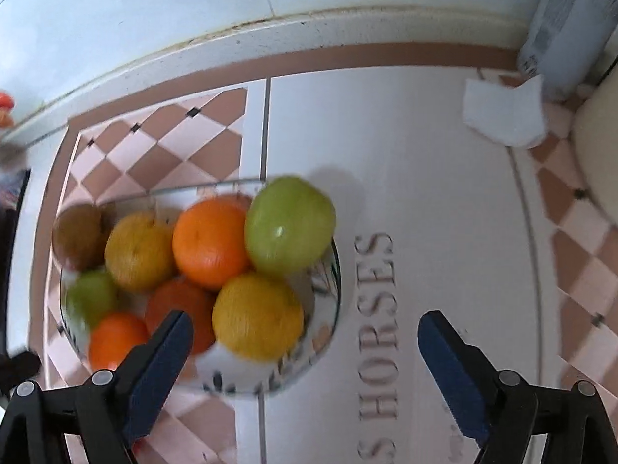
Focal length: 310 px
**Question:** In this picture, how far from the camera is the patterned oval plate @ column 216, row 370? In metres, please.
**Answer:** approximately 0.203 m

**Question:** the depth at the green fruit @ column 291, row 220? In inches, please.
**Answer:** approximately 6.5 in

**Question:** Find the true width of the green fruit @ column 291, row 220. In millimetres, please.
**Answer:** approximately 50 mm

